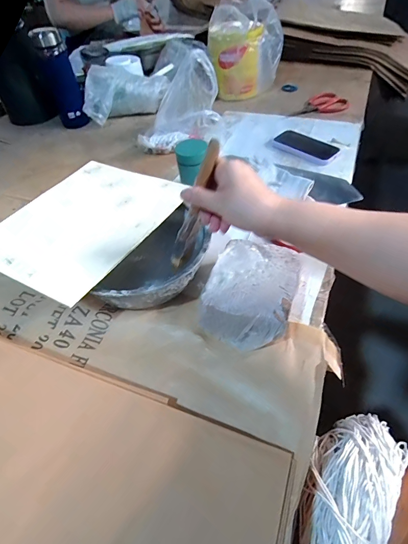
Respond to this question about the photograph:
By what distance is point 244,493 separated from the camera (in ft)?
1.025

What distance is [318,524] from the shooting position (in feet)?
1.198

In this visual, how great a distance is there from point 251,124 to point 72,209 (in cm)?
58.8

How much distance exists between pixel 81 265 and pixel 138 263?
0.081 m

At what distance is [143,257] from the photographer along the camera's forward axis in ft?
1.605

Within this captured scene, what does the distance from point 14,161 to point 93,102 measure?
262 mm

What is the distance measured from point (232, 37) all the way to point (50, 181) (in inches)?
24.68

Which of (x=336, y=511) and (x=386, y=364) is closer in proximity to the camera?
(x=336, y=511)

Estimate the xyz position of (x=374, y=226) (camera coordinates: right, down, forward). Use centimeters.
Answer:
(17.0, -4.5, 32.3)

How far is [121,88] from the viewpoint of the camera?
0.929m

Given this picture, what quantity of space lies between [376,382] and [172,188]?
3.116ft

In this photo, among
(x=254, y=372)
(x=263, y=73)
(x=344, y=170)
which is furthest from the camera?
(x=263, y=73)

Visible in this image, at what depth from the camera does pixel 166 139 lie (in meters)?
0.782

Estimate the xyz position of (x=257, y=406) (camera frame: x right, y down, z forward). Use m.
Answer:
(0.063, 0.159, 0.376)

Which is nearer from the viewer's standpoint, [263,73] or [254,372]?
[254,372]

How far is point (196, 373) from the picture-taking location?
0.408 meters

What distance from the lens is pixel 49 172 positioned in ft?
2.545

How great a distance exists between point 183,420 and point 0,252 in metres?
0.350

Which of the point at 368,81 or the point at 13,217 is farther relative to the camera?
the point at 368,81

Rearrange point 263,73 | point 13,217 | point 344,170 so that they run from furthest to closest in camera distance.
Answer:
point 263,73
point 344,170
point 13,217

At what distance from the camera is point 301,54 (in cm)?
118.6

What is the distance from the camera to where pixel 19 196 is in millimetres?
722

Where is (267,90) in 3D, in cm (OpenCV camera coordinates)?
(19.8, -56.0, 103.1)
